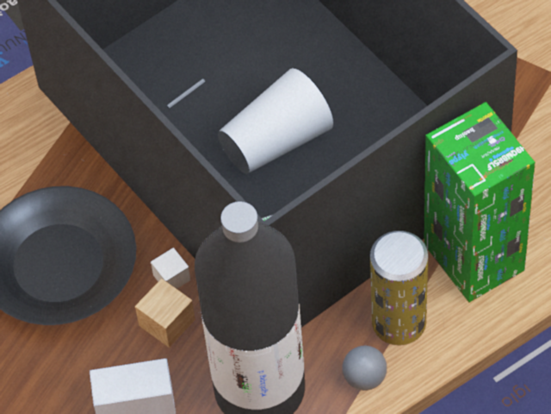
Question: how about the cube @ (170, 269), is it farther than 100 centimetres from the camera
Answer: yes

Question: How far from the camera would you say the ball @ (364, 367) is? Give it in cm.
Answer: 206 centimetres

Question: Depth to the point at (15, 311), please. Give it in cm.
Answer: 214 centimetres

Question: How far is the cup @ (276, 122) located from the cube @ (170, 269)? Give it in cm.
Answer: 18 centimetres

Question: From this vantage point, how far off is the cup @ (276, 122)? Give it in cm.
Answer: 218 centimetres

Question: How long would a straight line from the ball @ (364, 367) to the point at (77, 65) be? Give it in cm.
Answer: 40 centimetres

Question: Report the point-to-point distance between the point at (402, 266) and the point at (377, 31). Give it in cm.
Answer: 34 centimetres

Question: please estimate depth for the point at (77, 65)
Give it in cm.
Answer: 212 centimetres

